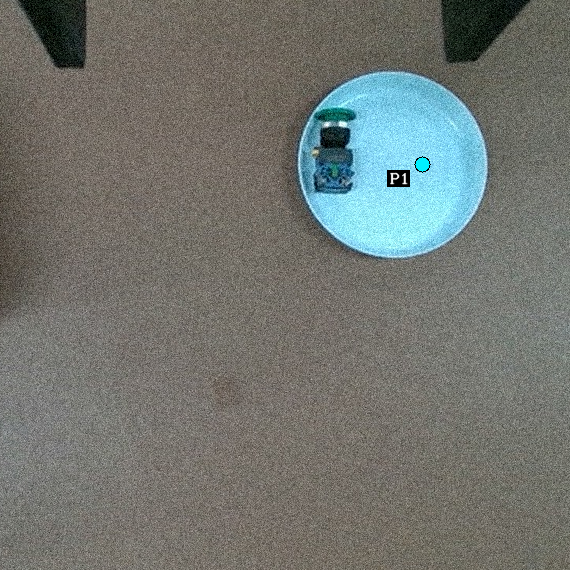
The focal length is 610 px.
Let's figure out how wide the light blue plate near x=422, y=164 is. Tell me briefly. The light blue plate near x=422, y=164 is approximately 18.4 cm in width.
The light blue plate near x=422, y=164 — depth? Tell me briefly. From the lens, the light blue plate near x=422, y=164 is about 59.9 cm away.
